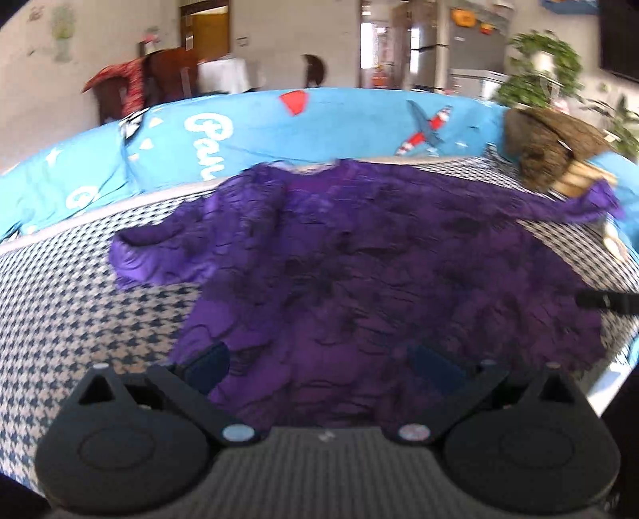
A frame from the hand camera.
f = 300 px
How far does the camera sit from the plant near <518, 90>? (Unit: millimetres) Its depth is about 1081 millimetres.
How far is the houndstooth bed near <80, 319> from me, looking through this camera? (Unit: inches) About 10.1 inches.
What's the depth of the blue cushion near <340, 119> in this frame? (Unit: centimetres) 54.8 centimetres, roughly.
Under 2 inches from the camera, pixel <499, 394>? no
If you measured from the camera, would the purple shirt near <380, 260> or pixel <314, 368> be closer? Pixel <314, 368> sits closer.
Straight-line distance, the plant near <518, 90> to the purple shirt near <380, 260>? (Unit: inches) Around 60.8 inches, point to point.
